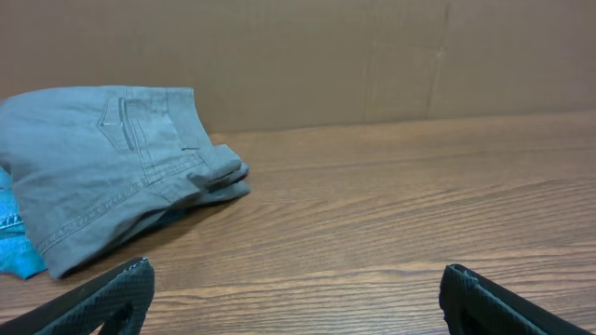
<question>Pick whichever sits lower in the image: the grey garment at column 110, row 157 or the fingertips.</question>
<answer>The fingertips are lower in the image.</answer>
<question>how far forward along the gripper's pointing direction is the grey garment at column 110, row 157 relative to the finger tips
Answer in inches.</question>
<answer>8.6 in more.</answer>
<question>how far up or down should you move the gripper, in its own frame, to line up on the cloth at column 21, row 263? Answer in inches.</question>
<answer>The TCP, moving up or down in gripper coordinates to center on the cloth at column 21, row 263, needs to go 5.8 in down.</answer>
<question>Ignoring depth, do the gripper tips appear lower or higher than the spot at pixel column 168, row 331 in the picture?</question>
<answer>In the picture, the gripper tips appear higher than the spot at pixel column 168, row 331.</answer>
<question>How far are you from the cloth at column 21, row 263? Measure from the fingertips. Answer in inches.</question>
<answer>The cloth at column 21, row 263 is 13.9 in away.</answer>
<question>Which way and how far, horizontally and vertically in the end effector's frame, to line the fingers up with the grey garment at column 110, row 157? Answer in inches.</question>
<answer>It's 7.8 in to the left and 2.3 in down in the gripper's frame.</answer>
